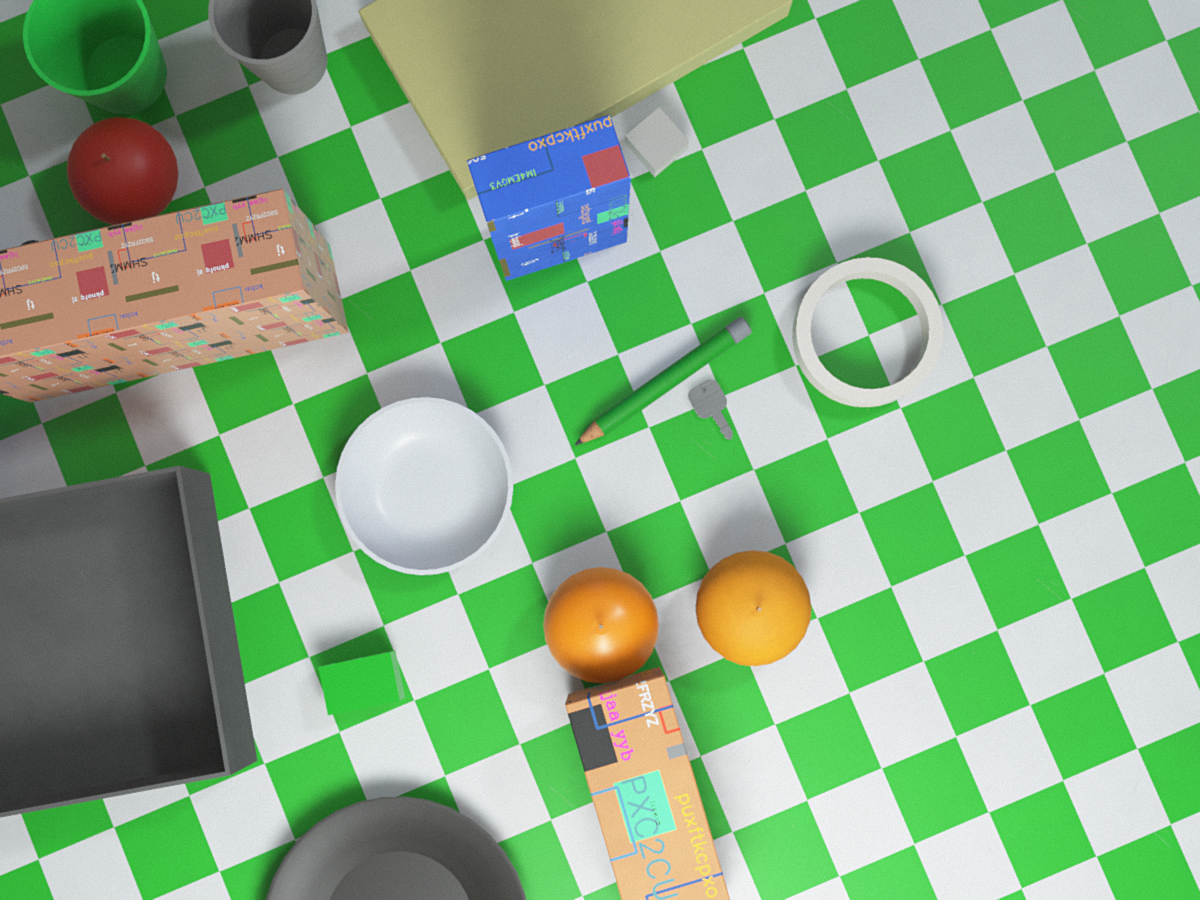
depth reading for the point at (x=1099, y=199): 1.092 metres
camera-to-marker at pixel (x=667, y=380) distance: 1.071 metres
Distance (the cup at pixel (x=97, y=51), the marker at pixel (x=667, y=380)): 0.436 metres
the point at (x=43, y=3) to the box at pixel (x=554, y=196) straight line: 0.364 metres
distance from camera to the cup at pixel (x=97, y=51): 1.098 metres
